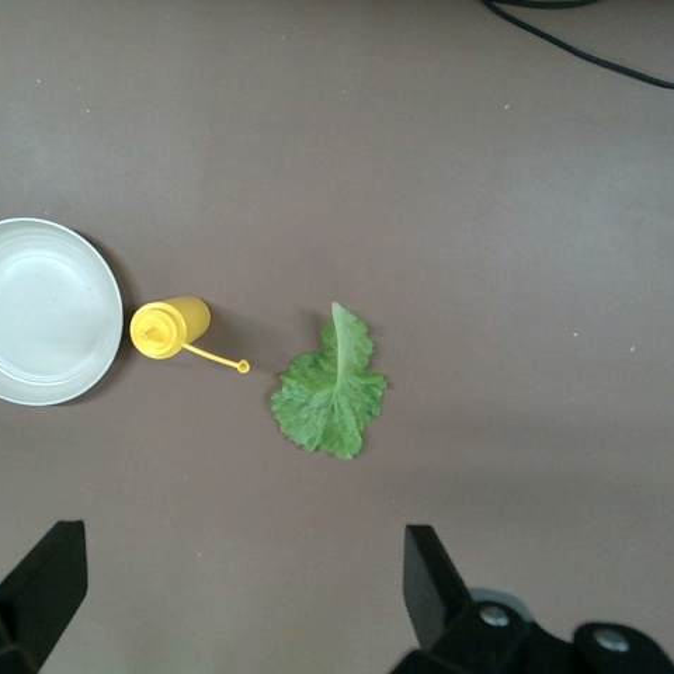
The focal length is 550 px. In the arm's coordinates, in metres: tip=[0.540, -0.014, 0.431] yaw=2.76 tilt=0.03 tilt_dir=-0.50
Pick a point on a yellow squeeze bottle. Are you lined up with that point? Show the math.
Yellow squeeze bottle: pixel (164, 329)
Going straight down, the gripper lands at: (284, 349)
Error right in the picture ~ -0.093 m
Error up in the picture ~ 0.037 m
Picture right, in the arm's axes = (cos(yaw), sin(yaw)) = (cos(2.76), sin(2.76)) = (-0.928, 0.372)
Picture up, in the arm's axes = (-sin(yaw), cos(yaw)) = (-0.372, -0.928)
Move = error right * picture right + error up * picture up = -0.093 * (-0.928, 0.372) + 0.037 * (-0.372, -0.928) = (0.073, -0.069) m
Goal = tip + move = (0.540, -0.014) + (0.073, -0.069) = (0.613, -0.083) m
Length of the move = sqrt(0.073**2 + (-0.069)**2) = 0.100 m
Lined up (within 0.02 m)? 0.100 >= 0.02, so no
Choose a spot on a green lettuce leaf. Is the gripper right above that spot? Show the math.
Green lettuce leaf: pixel (327, 399)
Going straight down, the gripper lands at: (284, 349)
Error right in the picture ~ 0.046 m
Error up in the picture ~ -0.052 m
Picture right, in the arm's axes = (cos(yaw), sin(yaw)) = (cos(2.76), sin(2.76)) = (-0.928, 0.372)
Picture up, in the arm's axes = (-sin(yaw), cos(yaw)) = (-0.372, -0.928)
Move = error right * picture right + error up * picture up = 0.046 * (-0.928, 0.372) + (-0.052) * (-0.372, -0.928) = (-0.023, 0.065) m
Goal = tip + move = (0.540, -0.014) + (-0.023, 0.065) = (0.517, 0.051) m
Length of the move = sqrt((-0.023)**2 + 0.065**2) = 0.069 m
Lined up (within 0.02 m)? 0.069 >= 0.02, so no
